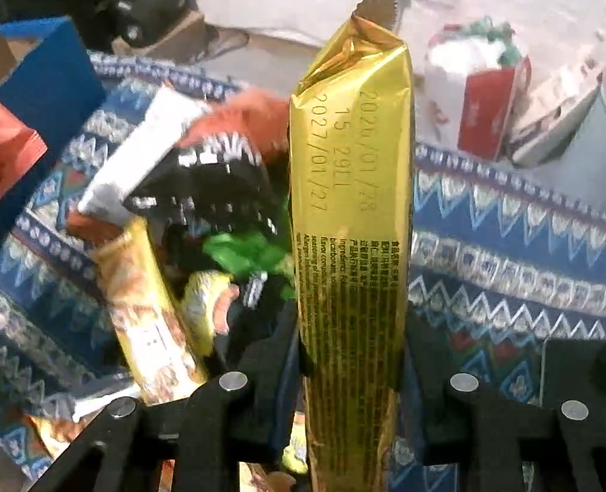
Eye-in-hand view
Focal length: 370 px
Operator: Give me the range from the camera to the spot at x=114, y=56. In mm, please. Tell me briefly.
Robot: From where the picture was taken, the spot at x=114, y=56 is about 386 millimetres away.
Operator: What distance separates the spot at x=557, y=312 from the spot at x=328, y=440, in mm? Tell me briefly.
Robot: Taking depth into account, the spot at x=557, y=312 and the spot at x=328, y=440 are 240 millimetres apart.
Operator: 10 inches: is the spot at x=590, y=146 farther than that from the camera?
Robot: Yes.
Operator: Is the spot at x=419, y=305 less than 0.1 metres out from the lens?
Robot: No.
